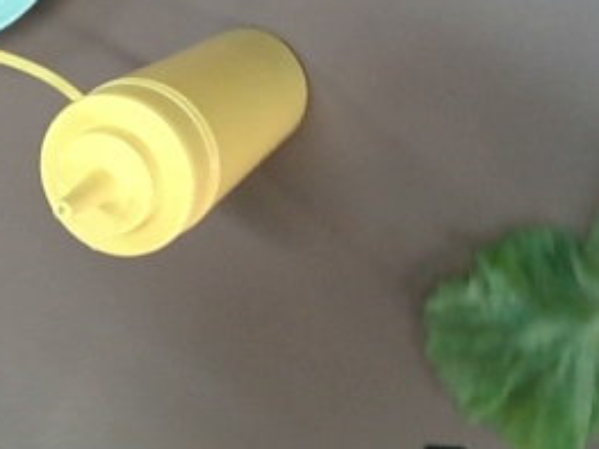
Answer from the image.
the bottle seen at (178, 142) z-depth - 30.3 cm
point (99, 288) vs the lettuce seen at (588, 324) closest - the lettuce seen at (588, 324)
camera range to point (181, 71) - 34.4 cm
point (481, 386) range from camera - 46.8 cm
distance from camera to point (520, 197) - 44.3 cm
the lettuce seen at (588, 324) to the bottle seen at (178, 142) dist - 23.6 cm
